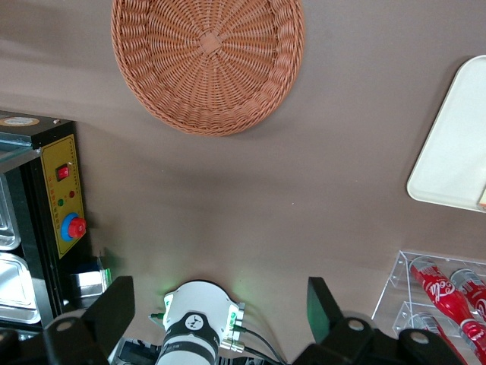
Question: hmm, the basket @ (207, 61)... left of my hand or right? Tell me briefly.
Answer: Left for the basket.

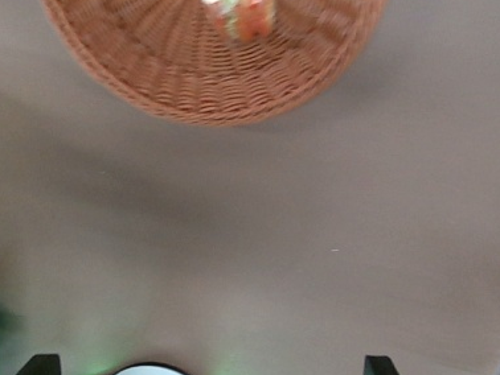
Question: hmm, the basket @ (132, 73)... left of my hand or right? Tell me briefly.
Answer: Left for the basket.

